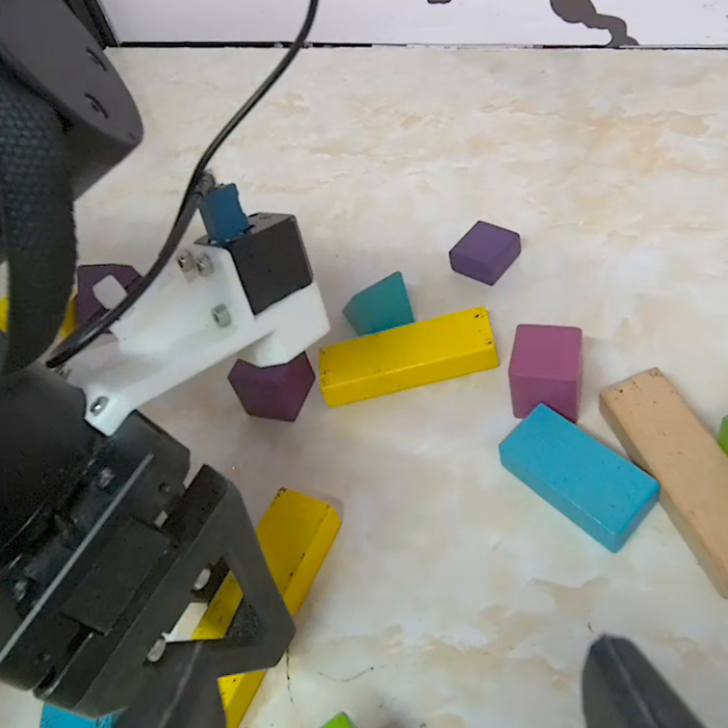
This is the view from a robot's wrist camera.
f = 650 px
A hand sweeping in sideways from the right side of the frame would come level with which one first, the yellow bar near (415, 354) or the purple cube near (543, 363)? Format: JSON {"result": "the purple cube"}
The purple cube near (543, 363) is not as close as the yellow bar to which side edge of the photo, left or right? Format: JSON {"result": "left"}
